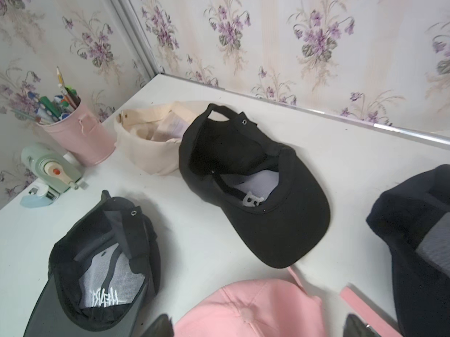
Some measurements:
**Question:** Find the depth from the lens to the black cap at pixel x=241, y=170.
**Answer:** 17.5 in

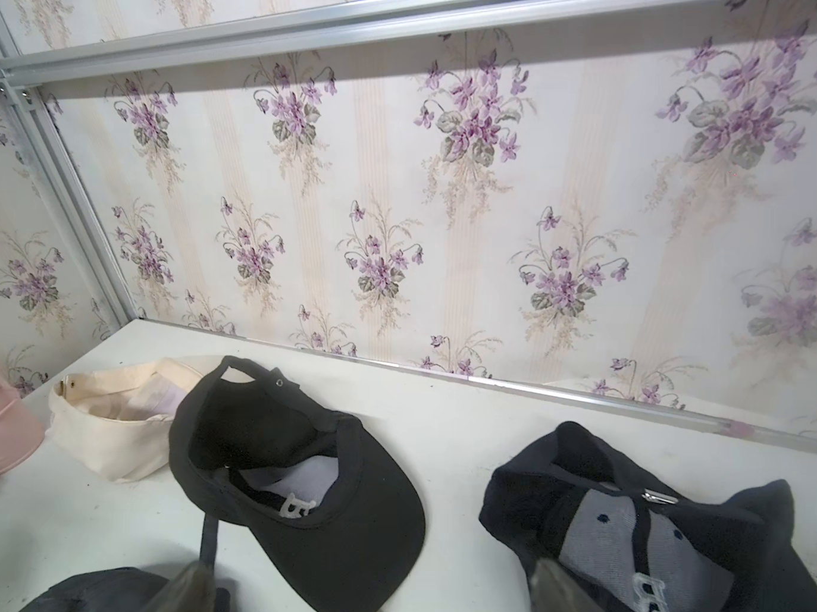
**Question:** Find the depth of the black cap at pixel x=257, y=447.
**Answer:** 17.2 in

